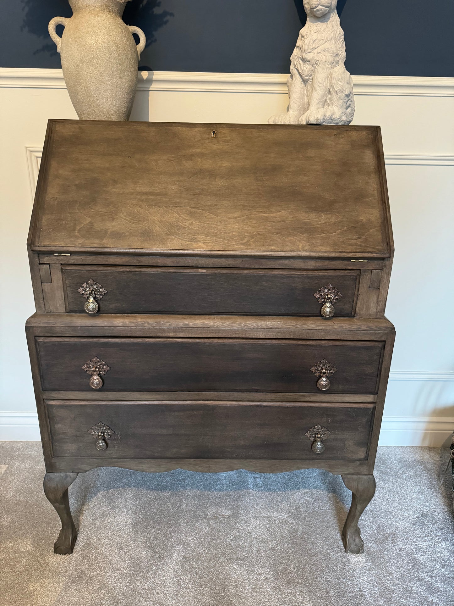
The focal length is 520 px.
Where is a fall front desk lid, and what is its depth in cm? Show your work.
Position in the image: (210, 190)
Endpoints: (38, 186), (386, 192)
Apparent span = √((386 − 38)² + (192 − 186)²) = 348 px
Real span ≈ 77.8 cm
Depth = focal length × real span / apparent span = 520 × 77.8 / 348 = 116.3 cm
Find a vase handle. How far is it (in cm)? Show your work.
Position in the image: (54, 32)
Endpoints: (57, 51), (58, 17)
Apparent span = √((58 − 57)² + (51 − 17)²) = 34 px
Real span ≈ 8.6 cm
Depth = focal length × real span / apparent span = 520 × 8.6 / 34 = 131.5 cm
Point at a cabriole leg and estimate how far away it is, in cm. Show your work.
Position in the image: (62, 509)
Endpoints: (57, 473), (68, 553)
Apparent span = √((68 − 57)² + (553 − 473)²) = 81 px
Real span ≈ 19.9 cm
Depth = focal length × real span / apparent span = 520 × 19.9 / 81 = 127.8 cm
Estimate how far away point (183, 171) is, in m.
1.173
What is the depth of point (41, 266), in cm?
111.8
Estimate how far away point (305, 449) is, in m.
1.249
